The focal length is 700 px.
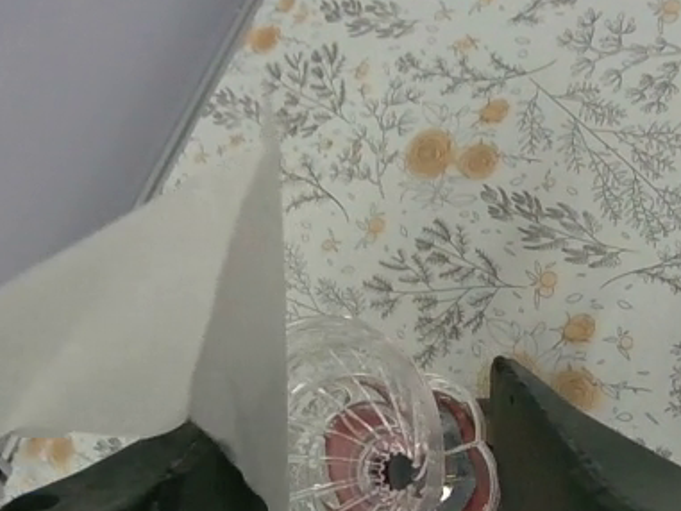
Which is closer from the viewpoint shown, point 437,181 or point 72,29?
point 437,181

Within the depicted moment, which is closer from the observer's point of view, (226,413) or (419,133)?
(226,413)

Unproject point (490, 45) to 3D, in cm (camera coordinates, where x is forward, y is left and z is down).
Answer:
(52.2, -11.2, -15.6)

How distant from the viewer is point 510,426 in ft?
0.381

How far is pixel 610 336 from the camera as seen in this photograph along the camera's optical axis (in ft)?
1.344

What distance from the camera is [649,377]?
39.0 centimetres

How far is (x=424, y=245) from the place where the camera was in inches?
19.53

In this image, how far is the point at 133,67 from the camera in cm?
69.4

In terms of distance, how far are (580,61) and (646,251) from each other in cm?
14.8

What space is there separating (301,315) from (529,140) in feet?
0.687

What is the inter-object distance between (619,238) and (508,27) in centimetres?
19.0

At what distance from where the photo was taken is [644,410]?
0.386 metres

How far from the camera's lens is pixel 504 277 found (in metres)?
0.456

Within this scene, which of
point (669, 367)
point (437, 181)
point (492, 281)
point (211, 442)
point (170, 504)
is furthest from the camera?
point (437, 181)

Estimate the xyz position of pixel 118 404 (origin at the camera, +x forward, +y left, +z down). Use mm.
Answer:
(111, 34, 23)

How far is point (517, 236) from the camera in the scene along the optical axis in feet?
1.514

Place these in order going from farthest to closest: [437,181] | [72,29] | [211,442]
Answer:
[72,29] > [437,181] > [211,442]

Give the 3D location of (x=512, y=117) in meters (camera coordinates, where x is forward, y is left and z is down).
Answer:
(0.493, -0.122, -0.098)

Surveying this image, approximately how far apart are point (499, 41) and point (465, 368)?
24.5 centimetres

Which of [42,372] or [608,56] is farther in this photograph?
[608,56]

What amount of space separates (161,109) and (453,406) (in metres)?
0.525

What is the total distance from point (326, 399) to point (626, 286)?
0.746 ft

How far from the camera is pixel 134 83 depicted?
0.702 meters
